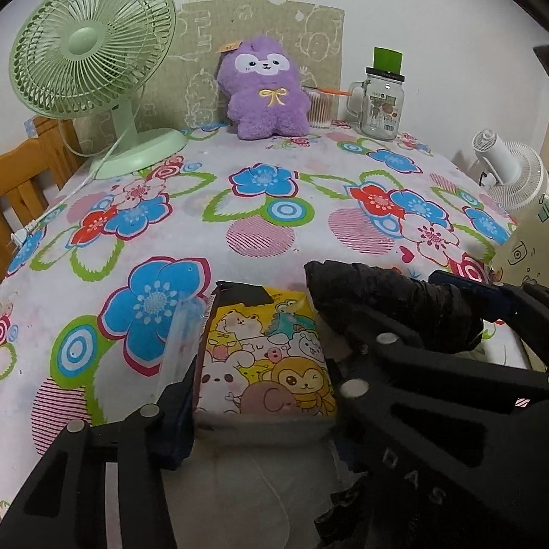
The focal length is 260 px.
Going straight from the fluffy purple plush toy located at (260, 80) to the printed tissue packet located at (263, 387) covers 42 cm.
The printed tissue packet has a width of 5 cm.
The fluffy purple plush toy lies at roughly 30 cm from the camera.
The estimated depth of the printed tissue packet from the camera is 8 cm.
